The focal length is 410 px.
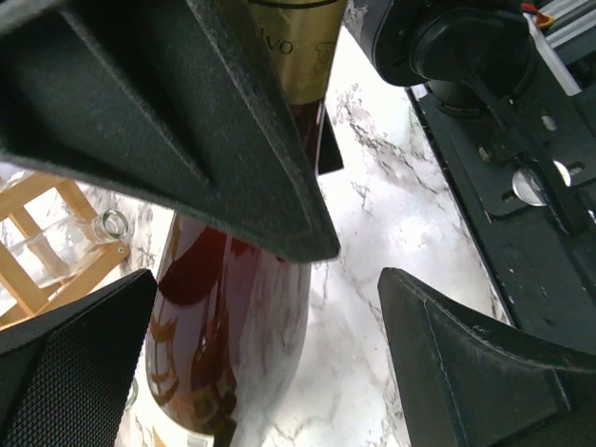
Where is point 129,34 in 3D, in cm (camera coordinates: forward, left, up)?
(6.9, 2.9, 3.2)

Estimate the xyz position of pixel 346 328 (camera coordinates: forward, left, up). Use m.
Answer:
(0.305, -0.036, -0.078)

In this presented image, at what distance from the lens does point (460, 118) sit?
290mm

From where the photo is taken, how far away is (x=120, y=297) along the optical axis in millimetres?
116

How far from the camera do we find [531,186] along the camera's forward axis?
0.839 ft

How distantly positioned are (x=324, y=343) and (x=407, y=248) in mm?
95

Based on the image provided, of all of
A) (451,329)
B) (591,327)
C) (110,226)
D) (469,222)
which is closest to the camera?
(451,329)

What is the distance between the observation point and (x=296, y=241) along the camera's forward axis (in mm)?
101

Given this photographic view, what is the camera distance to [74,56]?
0.220ft

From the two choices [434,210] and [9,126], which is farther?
[434,210]

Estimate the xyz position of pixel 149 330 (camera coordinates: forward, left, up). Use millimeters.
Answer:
(141, 51, -37)

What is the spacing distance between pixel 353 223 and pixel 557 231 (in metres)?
0.134

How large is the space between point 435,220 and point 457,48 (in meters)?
0.126

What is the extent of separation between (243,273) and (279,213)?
4.3 cm

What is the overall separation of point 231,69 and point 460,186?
246mm

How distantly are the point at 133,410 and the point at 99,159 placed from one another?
40.4cm

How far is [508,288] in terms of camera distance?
255 mm

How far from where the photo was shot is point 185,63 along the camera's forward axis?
0.237 feet

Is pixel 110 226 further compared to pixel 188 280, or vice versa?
pixel 110 226

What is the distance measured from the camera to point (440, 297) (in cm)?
11.6

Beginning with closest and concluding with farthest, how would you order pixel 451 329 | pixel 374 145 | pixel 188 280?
pixel 451 329
pixel 188 280
pixel 374 145

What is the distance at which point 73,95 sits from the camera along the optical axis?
0.072 m

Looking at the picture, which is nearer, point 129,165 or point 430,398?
point 129,165
